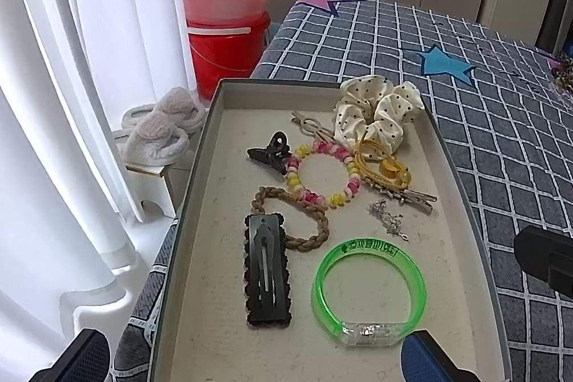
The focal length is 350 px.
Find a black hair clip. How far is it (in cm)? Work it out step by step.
Pixel: (265, 235)
Endpoints: (245, 271), (287, 269)
Apparent size = sqrt((287 - 245)**2 + (271 - 269)**2) = 42 px
Actual size ~ 2.8 cm
Distance from the camera = focal length * actual size / apparent size = 350 * 2.8 / 42 = 23.3 cm
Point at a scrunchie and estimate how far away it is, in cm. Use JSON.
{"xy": [372, 109], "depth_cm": 31.4}
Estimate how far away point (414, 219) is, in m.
0.264
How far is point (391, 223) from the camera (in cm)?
25.6
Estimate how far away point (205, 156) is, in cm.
28.7
